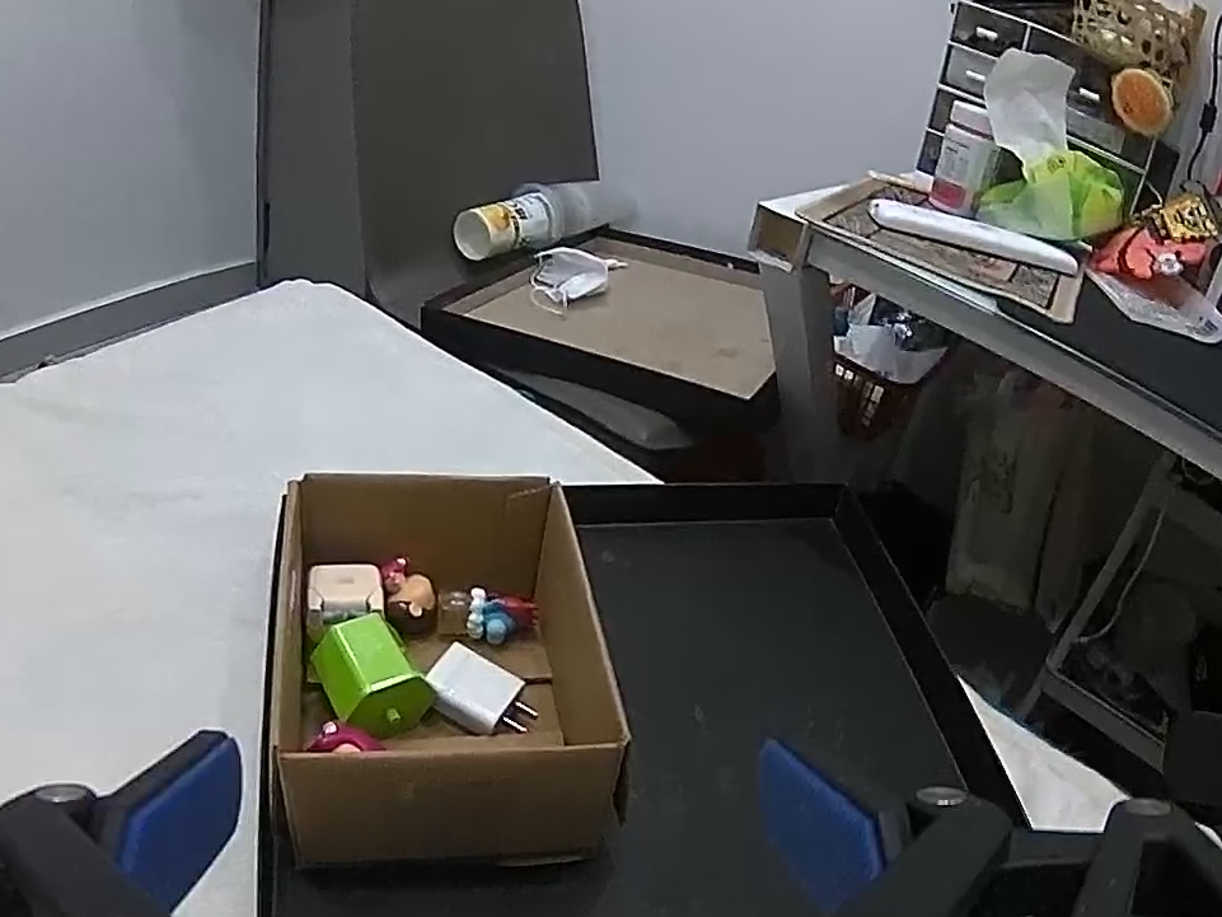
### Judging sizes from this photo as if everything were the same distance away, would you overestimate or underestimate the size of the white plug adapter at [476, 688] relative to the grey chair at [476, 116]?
overestimate

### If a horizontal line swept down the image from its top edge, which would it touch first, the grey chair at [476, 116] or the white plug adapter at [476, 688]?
the grey chair

